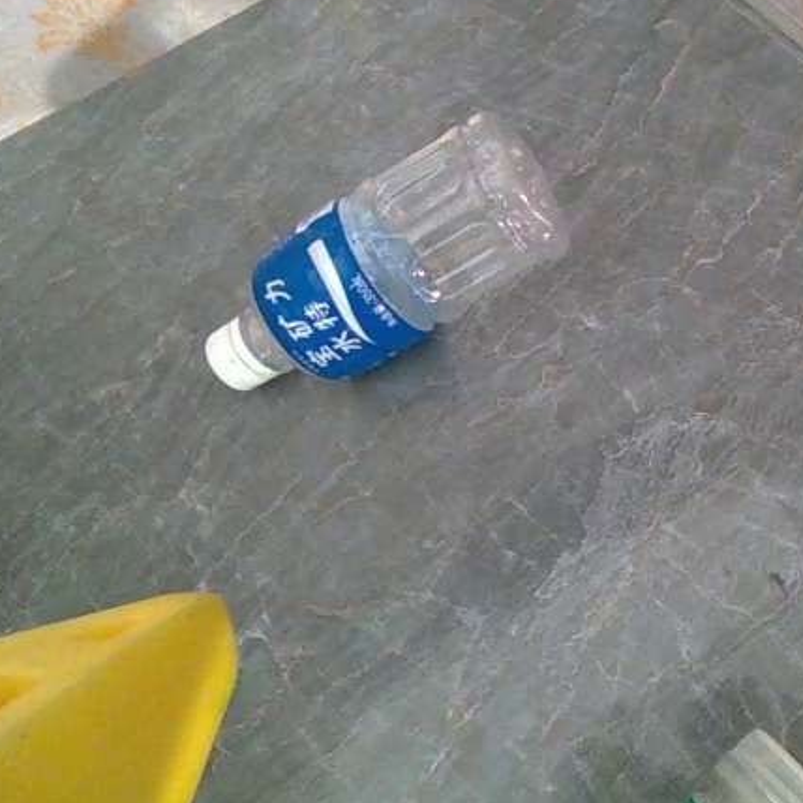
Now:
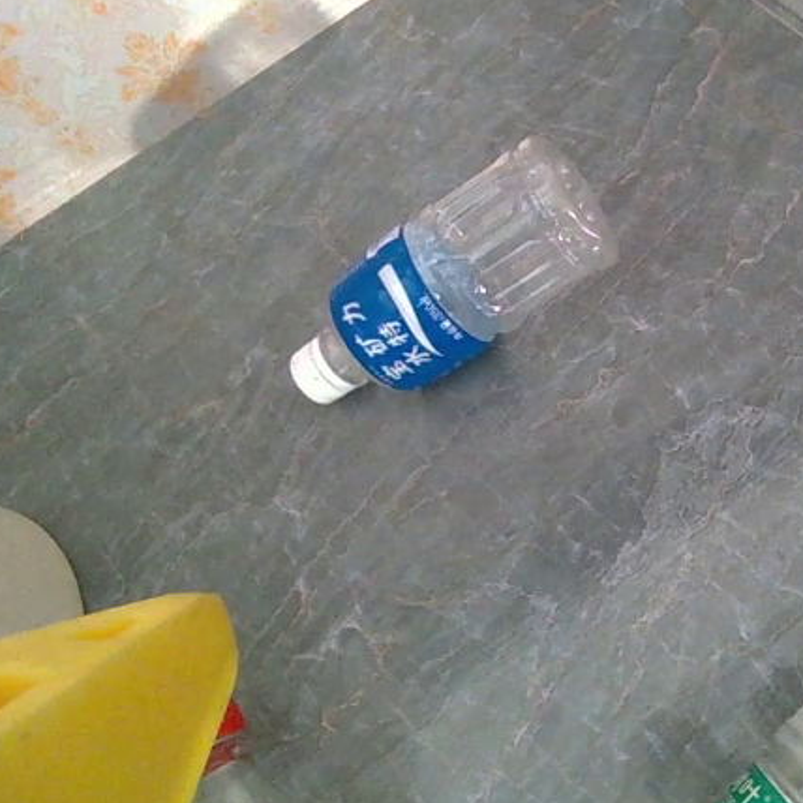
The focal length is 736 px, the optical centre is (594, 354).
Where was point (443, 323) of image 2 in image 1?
[377, 308]
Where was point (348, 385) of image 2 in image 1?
[269, 371]
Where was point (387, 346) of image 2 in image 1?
[313, 329]
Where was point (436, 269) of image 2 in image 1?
[371, 248]
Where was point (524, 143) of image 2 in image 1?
[474, 119]
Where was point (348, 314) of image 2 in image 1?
[271, 292]
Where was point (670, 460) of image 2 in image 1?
[615, 466]
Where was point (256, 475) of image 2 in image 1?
[160, 466]
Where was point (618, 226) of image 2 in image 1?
[572, 217]
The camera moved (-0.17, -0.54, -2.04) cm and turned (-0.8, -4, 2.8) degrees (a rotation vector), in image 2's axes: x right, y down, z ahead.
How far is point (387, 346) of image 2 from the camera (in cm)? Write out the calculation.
In image 1: (313, 329)
Lens distortion: small
With the camera's turn undone = (313, 329) rotated by (0.8, 4, -2.8) degrees = (369, 332)
Shift in x = 369 - 387 = -18 px
Pixels from centre = 369 - 594 = -225 px
Depth = (focal length × move right - pixels from centre × move ahead) / shift = (736 × (-0.17) - (-225) × (-2.04)) / (-18) = (-125.12 - 459) / (-18) = -584.12 / (-18) = 32.5 cm
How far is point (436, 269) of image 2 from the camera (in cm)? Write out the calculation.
In image 1: (371, 248)
Lens distortion: small
With the camera's turn undone = (371, 248) rotated by (0.8, 4, -2.8) degrees = (421, 249)
Shift in y = 249 - 269 = -20 px
Pixels from centre = 249 - 354 = -105 px
Depth = (focal length × move down - pixels from centre × move ahead) / shift = (736 × (-0.54) - (-105) × (-2.04)) / (-20) = (-397.44 - 214.2) / (-20) = -611.64 / (-20) = 30.6 cm
